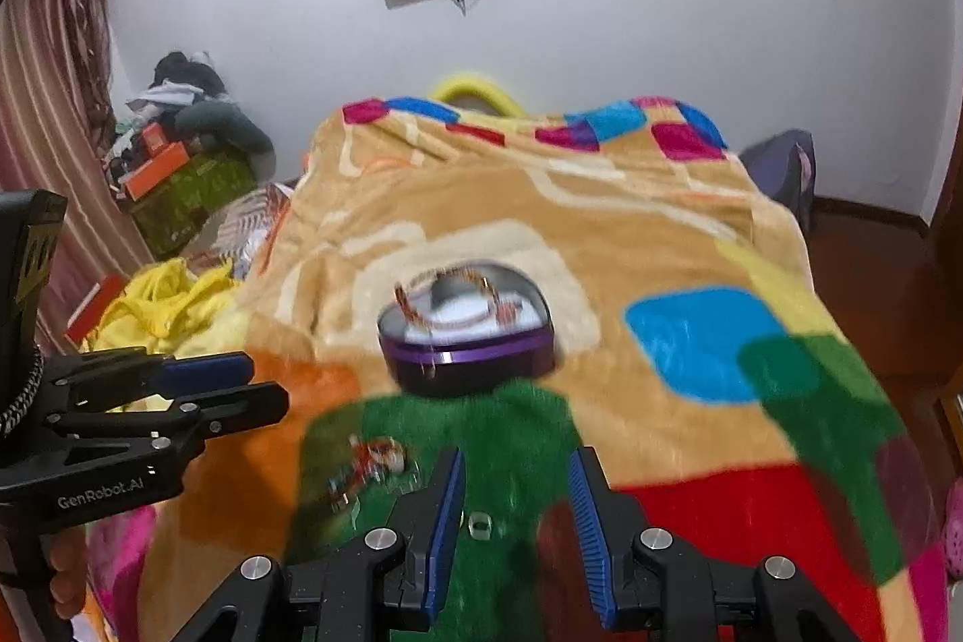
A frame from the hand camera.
(1) Tell me whether the box at (467,359) needs to go down or up in the image to reach the tangled jewelry at (373,459).
Solution: down
(2) Does the box at (467,359) stay within the width that fits between gripper fingers opened to 200 mm?
Solution: Yep
